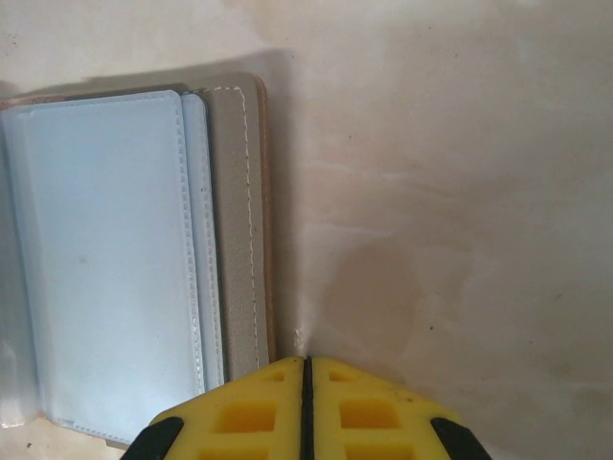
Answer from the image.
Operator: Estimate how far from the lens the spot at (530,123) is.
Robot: Around 7.0 cm.
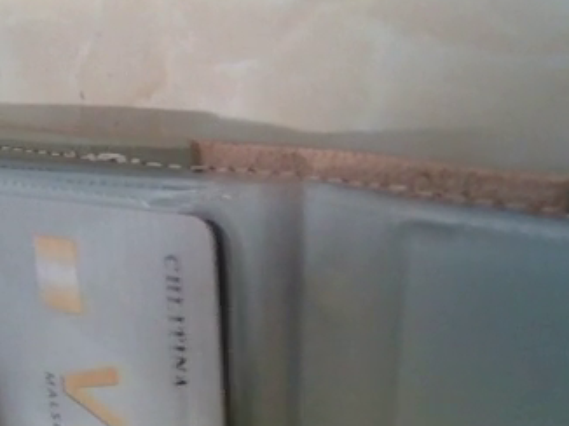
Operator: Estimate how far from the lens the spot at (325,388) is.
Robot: Around 8.1 cm.
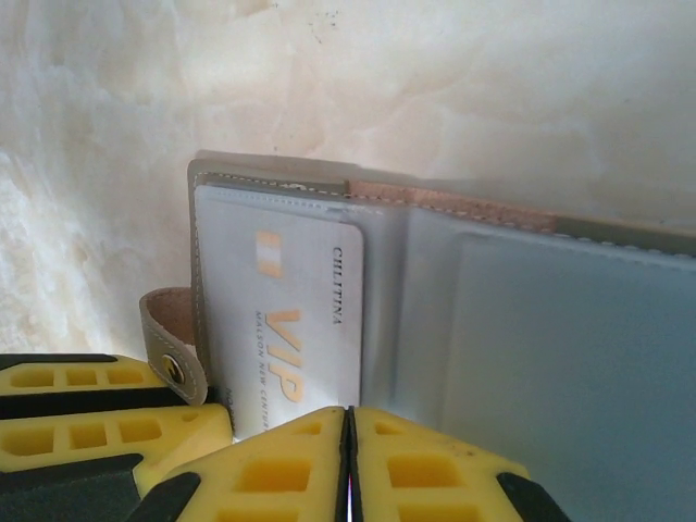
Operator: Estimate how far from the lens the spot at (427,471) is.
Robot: Around 7.1 cm.
